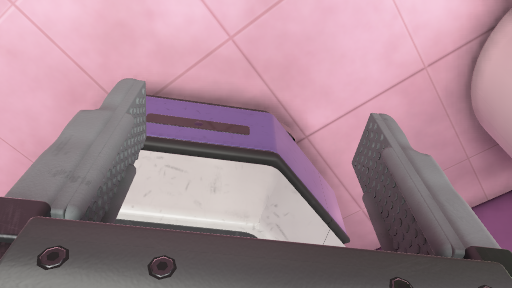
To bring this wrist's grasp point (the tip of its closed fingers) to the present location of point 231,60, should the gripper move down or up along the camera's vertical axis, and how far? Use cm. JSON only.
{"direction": "up", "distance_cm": 12.2}

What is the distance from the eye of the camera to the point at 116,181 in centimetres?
11.5

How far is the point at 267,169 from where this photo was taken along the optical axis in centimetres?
42.1

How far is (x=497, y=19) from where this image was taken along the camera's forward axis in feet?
1.683

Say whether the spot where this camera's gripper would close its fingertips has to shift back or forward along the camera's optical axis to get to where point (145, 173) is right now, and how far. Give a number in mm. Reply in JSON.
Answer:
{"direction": "forward", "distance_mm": 245}

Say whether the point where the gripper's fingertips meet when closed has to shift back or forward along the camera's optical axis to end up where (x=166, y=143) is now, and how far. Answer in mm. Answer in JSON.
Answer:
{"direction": "forward", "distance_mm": 266}

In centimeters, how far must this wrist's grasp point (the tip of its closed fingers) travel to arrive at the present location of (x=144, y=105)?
4.8

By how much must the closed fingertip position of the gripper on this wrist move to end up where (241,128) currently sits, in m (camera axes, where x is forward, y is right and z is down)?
(0.323, -0.020, -0.013)

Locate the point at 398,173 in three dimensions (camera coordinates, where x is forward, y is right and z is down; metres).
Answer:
(0.116, 0.048, 0.010)

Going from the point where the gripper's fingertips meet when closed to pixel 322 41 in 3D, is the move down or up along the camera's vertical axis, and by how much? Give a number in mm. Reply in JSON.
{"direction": "up", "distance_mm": 147}

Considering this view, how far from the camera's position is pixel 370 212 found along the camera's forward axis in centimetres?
13.2

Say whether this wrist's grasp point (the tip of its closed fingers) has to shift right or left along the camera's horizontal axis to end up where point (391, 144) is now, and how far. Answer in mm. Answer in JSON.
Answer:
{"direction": "right", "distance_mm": 50}

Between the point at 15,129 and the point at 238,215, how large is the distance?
1.523 feet

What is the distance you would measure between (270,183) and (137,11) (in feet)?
1.033

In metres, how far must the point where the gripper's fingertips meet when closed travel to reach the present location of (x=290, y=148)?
0.363

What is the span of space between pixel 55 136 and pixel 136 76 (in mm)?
199

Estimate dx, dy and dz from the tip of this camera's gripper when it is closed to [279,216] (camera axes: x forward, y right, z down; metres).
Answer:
(0.266, 0.028, 0.096)

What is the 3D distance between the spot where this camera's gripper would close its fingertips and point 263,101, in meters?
0.434

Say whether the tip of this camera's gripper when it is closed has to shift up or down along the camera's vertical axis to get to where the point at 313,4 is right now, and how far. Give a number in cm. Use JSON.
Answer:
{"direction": "up", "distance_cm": 19.1}

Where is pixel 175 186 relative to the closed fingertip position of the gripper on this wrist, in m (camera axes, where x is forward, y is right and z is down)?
(0.244, -0.092, 0.057)
